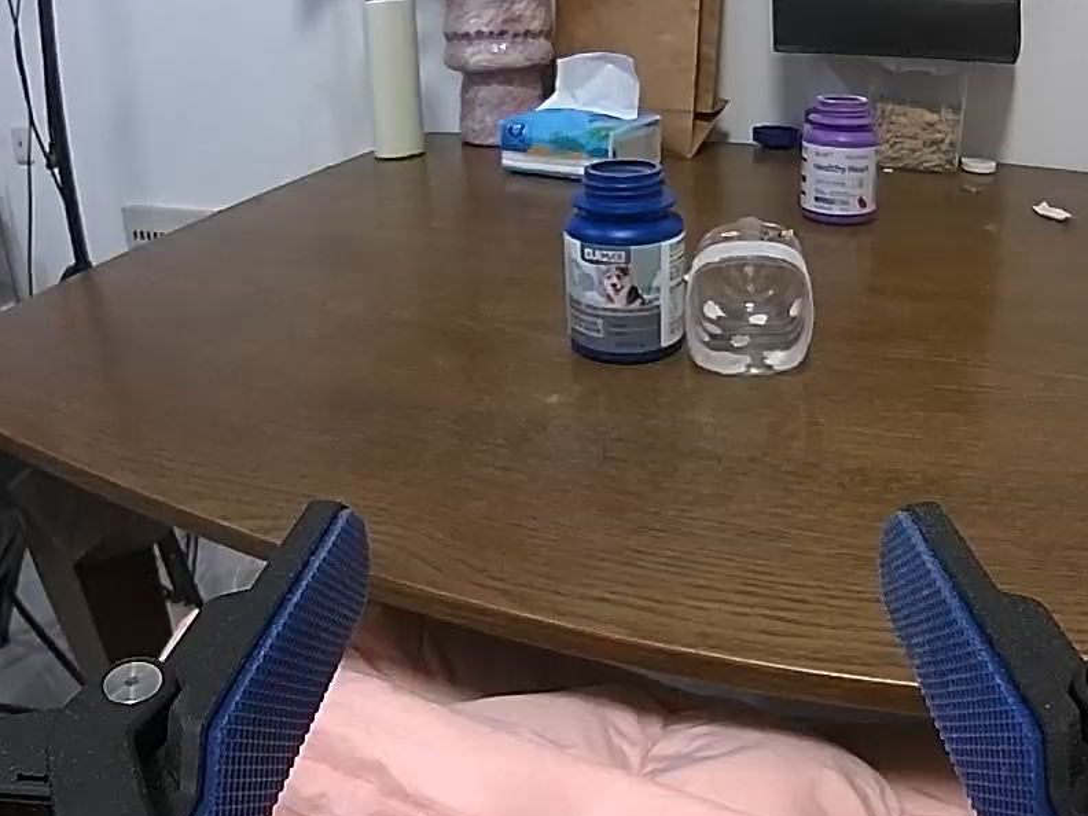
From the image, estimate how long the blue jar really is.
=> Roughly 4.2 inches.
The blue jar: how wide?
=> Roughly 2.5 inches.
Given the brown wooden table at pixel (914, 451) and the blue jar, return the one farther from the camera.
=> The blue jar.
